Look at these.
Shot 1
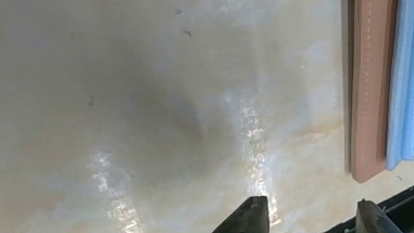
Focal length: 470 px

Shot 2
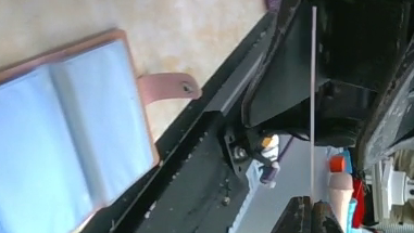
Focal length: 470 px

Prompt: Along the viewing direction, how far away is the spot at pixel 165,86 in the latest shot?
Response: 0.373 meters

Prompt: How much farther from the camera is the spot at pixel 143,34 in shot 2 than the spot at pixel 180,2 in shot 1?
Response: 0.250 meters

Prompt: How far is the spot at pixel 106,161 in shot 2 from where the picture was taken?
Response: 0.317 meters

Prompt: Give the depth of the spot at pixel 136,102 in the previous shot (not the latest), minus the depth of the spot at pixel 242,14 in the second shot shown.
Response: -0.397 meters

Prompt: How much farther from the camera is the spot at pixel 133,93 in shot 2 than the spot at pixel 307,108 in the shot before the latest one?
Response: 0.181 meters

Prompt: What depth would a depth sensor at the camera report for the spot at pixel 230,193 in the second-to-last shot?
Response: 0.172 meters

